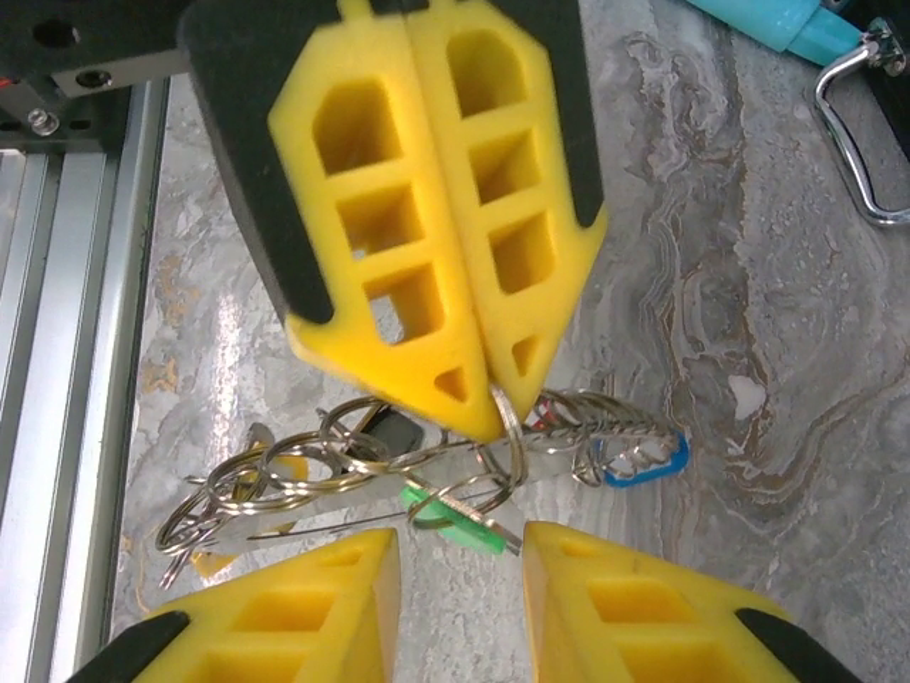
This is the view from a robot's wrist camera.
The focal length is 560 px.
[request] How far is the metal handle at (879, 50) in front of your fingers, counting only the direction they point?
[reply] Something like 27.1 cm.
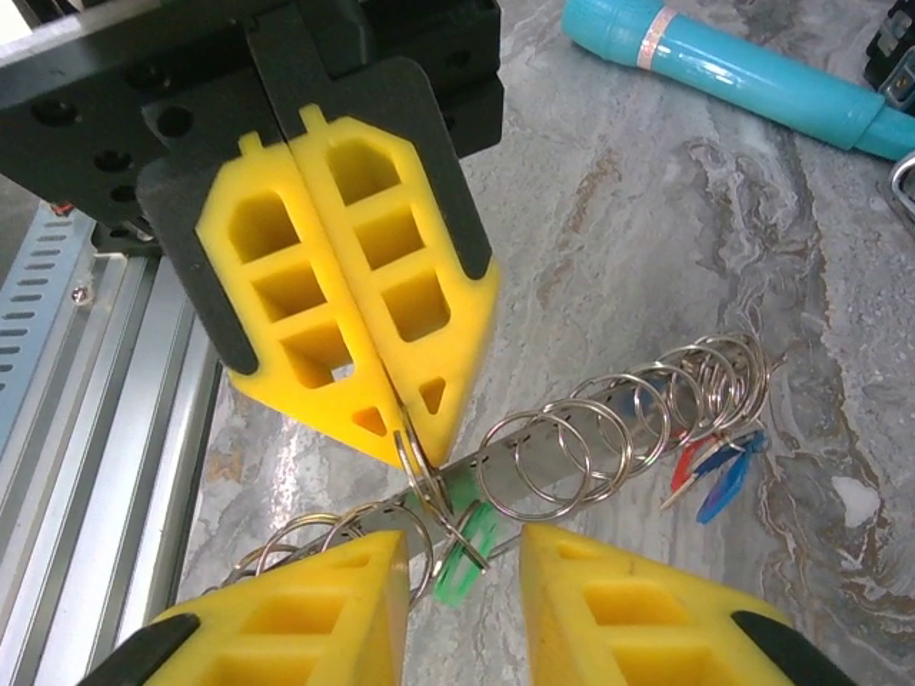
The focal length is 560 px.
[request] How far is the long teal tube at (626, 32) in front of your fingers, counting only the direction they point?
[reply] Something like 33.6 cm.
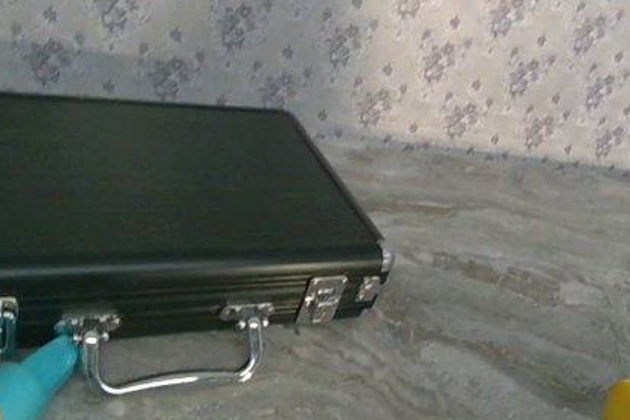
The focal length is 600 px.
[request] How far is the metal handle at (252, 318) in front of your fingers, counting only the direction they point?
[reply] Something like 22.8 cm.
